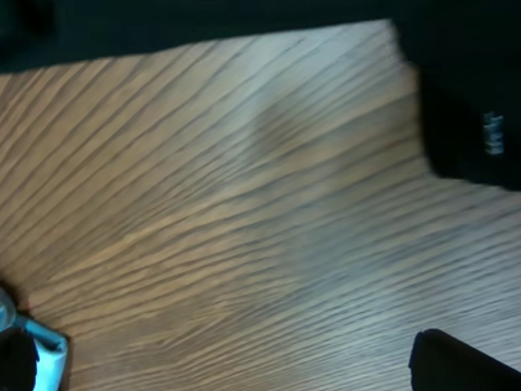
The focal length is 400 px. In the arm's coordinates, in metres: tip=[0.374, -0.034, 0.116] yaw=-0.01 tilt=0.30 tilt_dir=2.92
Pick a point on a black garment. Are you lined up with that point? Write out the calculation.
Black garment: at (511, 43)
Going straight down, the gripper lands at: (293, 186)
Error right in the image: about 0.069 m
Error up in the image: about 0.069 m
Image right, in the arm's axes = (cos(yaw), sin(yaw)) = (cos(-0.01), sin(-0.01)) = (1.000, -0.010)
Image up, in the arm's axes = (-sin(yaw), cos(yaw)) = (0.010, 1.000)
Move = error right * image right + error up * image up = 0.069 * (1.000, -0.010) + 0.069 * (0.010, 1.000) = (0.070, 0.068) m
New position = tip + move = (0.374, -0.034) + (0.070, 0.068) = (0.444, 0.034) m
Distance to move = sqrt(0.070^2 + 0.068^2) = 0.098 m
Lined up (within 0.02 m)? 0.098 >= 0.02, so no
